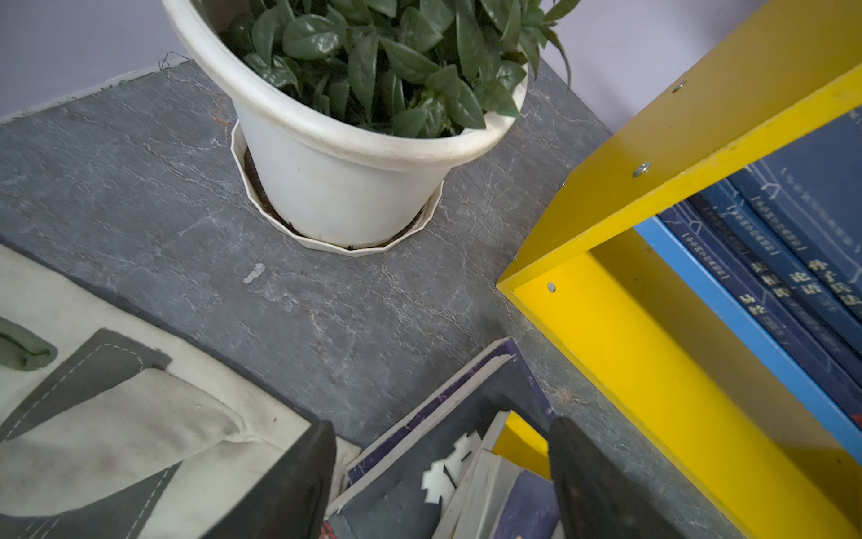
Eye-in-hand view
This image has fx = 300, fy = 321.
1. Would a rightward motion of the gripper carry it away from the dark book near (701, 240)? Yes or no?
no
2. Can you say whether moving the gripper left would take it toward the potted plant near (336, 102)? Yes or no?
yes
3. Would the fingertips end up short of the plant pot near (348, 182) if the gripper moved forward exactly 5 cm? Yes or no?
yes
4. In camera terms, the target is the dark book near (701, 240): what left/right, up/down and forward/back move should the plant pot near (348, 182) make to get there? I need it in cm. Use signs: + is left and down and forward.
[-18.2, 2.7, 0.5]
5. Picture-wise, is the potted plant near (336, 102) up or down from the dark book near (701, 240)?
up
